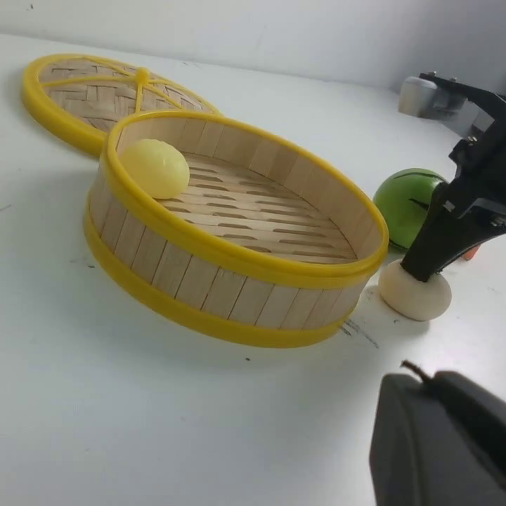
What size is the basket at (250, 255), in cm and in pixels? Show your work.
True size ≈ 19.7 cm
Opposite edges: (97, 175), (363, 286)
Size in the image = sqrt((363 - 97)^2 + (286 - 175)^2) = 288 px
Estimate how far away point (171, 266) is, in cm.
40.3
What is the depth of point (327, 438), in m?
0.372
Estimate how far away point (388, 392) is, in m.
0.110
